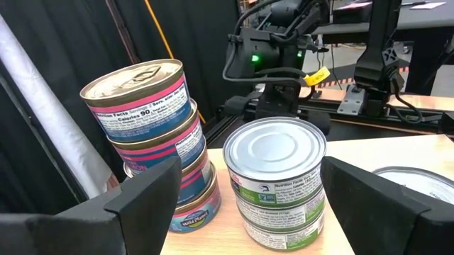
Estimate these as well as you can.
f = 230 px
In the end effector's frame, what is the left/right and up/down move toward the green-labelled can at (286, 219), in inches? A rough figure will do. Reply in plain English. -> Go 1 in to the right and 3 in down.
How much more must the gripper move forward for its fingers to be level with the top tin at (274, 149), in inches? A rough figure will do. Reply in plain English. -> That'd be 3 in.
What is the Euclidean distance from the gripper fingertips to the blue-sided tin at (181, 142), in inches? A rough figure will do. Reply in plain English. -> Close to 4 in.
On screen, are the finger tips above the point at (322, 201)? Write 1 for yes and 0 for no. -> 1.
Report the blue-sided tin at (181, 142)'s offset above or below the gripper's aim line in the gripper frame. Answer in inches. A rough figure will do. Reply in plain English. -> The up/down offset of the blue-sided tin at (181, 142) from the tool axis, in the gripper's own frame, is 1 in down.
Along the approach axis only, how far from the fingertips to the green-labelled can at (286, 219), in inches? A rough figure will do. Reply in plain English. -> Roughly 2 in ahead of the tips.
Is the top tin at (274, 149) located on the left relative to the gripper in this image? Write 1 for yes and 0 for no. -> 0
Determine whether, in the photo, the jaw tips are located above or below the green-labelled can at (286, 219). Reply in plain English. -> The jaw tips appear above the green-labelled can at (286, 219) in the photo.
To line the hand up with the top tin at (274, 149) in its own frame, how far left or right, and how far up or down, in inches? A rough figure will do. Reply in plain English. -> The alignment correction needed for the top tin at (274, 149) in the tool frame is 1 in to the right and 1 in down.
